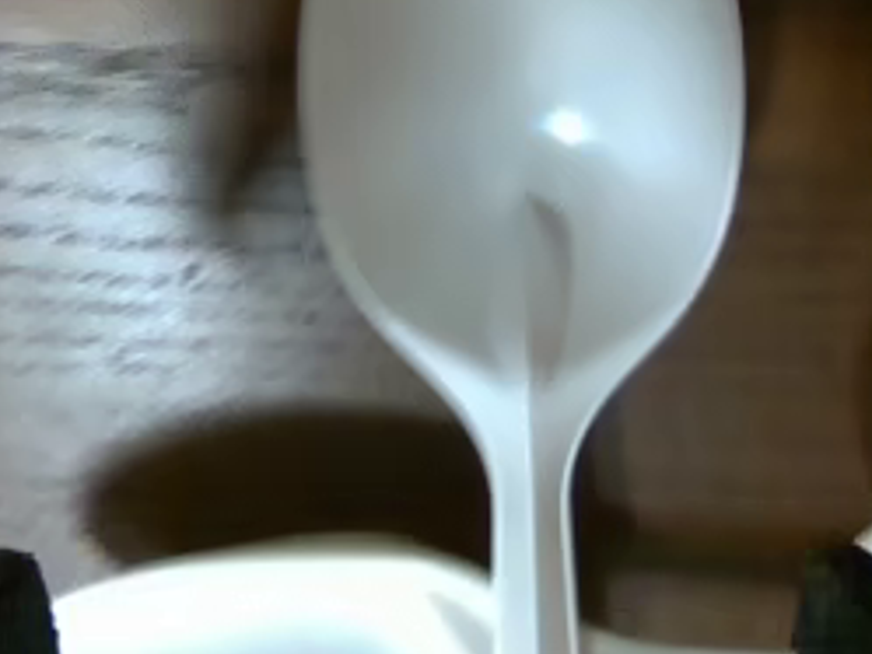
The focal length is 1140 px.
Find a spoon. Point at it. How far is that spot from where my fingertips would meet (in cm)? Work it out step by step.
Where the fingertips would meet: pixel (400, 639), depth ≈ 9.5 cm
Spoon: pixel (520, 57), depth ≈ 9.4 cm
Ahead = object depth - fingertip depth = 9.4 - 9.5 = -0.1 cm
Right of the fingertips ≈ 1.0 cm
Down from the fingertips ≈ -4.9 cm
Distance = sqrt(ahead^2 + right^2 + down^2) = sqrt((-0.1)^2 + 1.0^2 + (-4.9)^2) = 5.0 cm
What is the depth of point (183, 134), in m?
0.11
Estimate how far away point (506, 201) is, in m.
0.10
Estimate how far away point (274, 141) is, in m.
0.11
